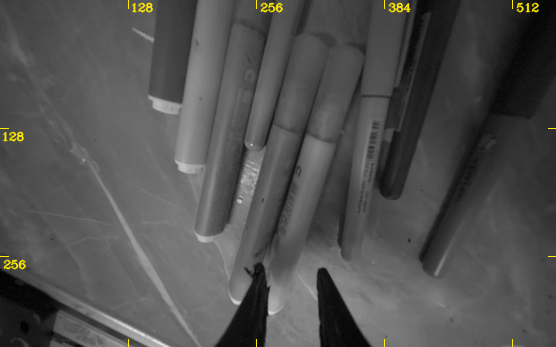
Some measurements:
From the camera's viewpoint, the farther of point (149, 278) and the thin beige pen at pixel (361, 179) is point (149, 278).
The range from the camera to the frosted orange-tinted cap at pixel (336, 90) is 8.2 centimeters.
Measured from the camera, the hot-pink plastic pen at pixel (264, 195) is 9.3 centimeters away.
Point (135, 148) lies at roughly 10.8 centimeters from the camera.
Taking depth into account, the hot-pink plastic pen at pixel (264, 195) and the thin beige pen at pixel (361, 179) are 4.6 centimeters apart.
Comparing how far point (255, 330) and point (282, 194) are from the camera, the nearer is point (255, 330).
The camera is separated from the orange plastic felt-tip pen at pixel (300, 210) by 9.3 centimeters.
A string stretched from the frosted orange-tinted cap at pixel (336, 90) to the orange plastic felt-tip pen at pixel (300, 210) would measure 5.2 centimeters.
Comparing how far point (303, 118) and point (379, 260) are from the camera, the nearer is point (303, 118).
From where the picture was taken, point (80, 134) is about 10.8 centimeters away.
